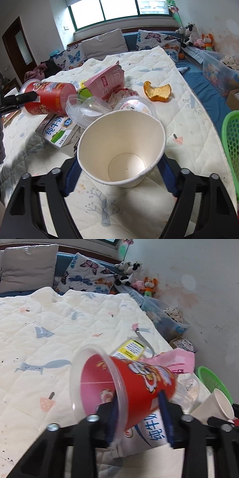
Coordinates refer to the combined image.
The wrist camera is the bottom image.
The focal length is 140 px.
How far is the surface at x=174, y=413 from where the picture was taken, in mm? 80 mm
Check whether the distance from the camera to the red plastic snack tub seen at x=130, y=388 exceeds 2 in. yes
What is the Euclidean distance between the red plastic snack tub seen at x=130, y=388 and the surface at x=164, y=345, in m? 0.375 m
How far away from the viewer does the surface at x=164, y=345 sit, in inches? 17.1 in
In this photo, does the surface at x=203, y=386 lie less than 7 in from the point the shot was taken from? no
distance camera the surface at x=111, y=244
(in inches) 66.0 in
